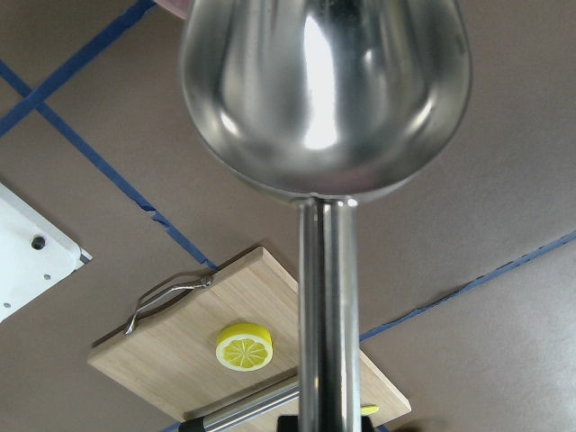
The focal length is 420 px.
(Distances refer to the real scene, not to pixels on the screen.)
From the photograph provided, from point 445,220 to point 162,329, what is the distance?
307mm

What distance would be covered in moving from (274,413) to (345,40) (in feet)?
1.630

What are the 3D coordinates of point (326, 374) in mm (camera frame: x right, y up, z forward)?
(9, -41, 105)

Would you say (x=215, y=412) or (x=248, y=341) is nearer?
(x=248, y=341)

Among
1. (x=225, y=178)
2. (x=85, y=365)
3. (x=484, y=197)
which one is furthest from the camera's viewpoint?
(x=85, y=365)

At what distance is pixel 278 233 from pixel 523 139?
0.232m

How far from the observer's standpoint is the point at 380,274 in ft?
1.424

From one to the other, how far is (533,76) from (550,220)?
155mm

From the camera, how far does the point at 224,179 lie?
36.3 cm

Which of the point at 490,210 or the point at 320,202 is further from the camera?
the point at 490,210

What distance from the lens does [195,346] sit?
1.477 ft

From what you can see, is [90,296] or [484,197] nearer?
[484,197]

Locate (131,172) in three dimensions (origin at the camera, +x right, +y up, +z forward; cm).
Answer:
(-13.3, 3.6, 35.3)

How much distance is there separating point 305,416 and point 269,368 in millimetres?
393

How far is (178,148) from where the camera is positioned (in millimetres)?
344

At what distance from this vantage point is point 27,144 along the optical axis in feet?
1.093

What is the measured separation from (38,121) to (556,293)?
0.542m

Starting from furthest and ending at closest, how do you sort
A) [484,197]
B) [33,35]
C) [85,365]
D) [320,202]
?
[85,365], [484,197], [33,35], [320,202]

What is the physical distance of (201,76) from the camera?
13.2 centimetres

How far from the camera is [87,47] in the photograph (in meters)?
0.298

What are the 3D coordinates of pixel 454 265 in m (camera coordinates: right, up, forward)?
(0.173, -0.053, 0.434)

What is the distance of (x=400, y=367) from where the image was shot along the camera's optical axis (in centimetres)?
52.0

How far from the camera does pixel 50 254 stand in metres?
0.377
